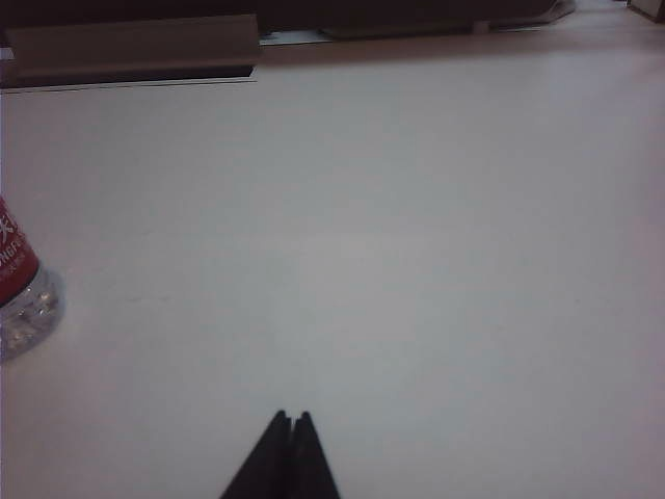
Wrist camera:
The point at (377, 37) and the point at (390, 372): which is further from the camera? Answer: The point at (377, 37).
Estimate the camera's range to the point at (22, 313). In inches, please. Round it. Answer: 10 inches.
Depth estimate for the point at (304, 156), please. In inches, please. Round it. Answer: 17 inches.
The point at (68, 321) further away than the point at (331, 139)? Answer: No.
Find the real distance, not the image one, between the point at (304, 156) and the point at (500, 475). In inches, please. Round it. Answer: 12 inches.
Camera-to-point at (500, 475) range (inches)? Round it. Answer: 8 inches.
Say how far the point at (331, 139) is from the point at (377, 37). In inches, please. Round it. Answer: 14 inches.
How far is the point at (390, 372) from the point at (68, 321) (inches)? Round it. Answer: 8 inches.
